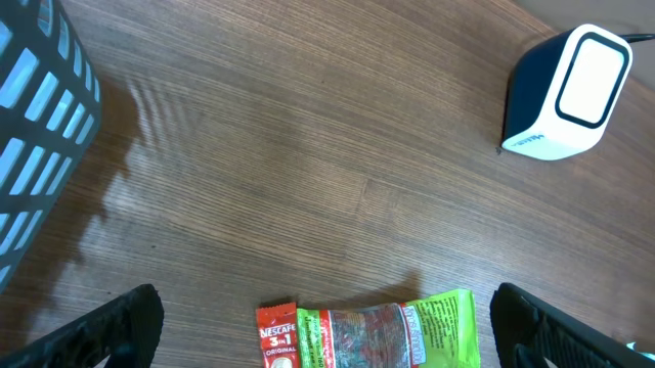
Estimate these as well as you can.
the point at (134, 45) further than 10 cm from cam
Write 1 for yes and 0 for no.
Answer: 1
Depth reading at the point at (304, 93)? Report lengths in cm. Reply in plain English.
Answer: From the lens, the point at (304, 93) is about 32.1 cm away.
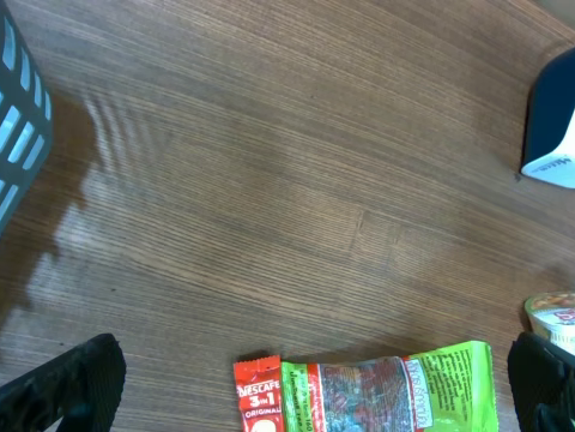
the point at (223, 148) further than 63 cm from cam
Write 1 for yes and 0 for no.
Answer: 0
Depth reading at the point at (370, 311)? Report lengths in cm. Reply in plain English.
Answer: From the lens, the point at (370, 311) is about 31.9 cm away.
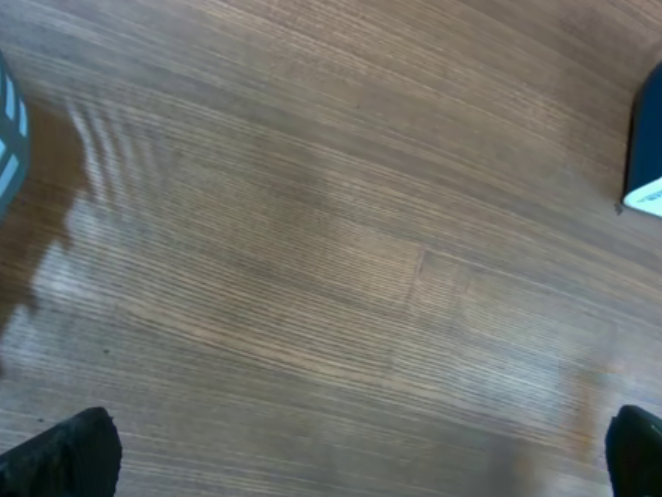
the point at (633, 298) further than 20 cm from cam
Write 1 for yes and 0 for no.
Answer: 1
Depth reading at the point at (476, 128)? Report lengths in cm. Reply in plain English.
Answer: From the lens, the point at (476, 128) is about 35.0 cm away.
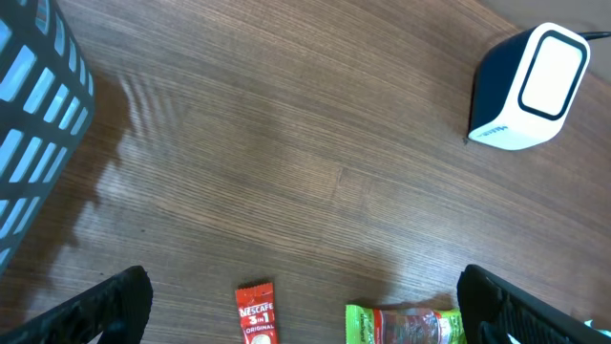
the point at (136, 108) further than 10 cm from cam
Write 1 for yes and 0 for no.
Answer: 1
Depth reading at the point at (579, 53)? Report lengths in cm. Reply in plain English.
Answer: From the lens, the point at (579, 53) is about 33.7 cm away.
